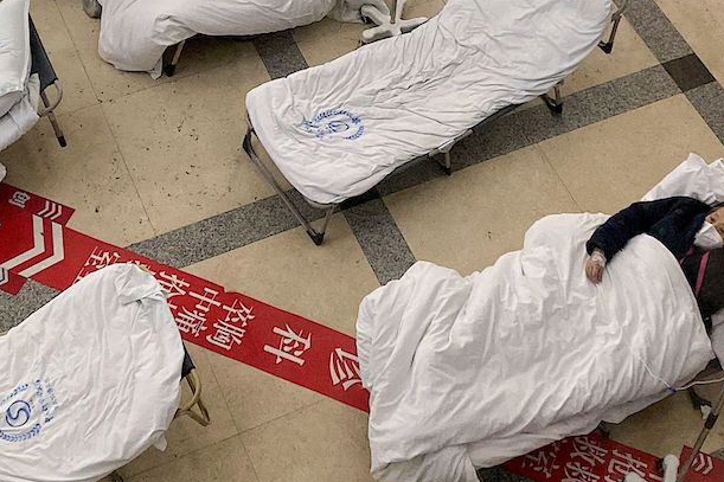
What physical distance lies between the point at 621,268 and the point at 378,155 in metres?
1.15

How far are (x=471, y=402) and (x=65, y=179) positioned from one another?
2.13 metres

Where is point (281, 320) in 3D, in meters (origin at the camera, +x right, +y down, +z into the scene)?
(-0.33, 0.32, 5.42)

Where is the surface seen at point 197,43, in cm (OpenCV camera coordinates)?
(-79, -95, 628)

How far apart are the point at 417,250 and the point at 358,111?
677 mm

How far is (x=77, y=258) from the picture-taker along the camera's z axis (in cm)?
555

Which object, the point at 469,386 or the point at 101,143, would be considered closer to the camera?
the point at 469,386

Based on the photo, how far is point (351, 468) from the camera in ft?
16.6

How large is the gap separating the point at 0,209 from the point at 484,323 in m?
2.20

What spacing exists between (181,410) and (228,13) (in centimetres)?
192

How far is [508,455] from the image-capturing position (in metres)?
4.86

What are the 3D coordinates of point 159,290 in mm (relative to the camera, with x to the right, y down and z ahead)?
(-762, 184, 4998)

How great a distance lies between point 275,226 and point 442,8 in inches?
57.1

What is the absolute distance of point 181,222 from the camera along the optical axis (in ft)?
18.6

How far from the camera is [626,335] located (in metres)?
4.96

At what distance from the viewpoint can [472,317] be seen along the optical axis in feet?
16.0

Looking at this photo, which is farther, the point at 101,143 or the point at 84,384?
the point at 101,143

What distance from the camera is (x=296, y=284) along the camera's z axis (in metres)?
5.52

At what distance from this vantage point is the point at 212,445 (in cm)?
510

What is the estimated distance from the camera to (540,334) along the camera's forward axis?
497 cm
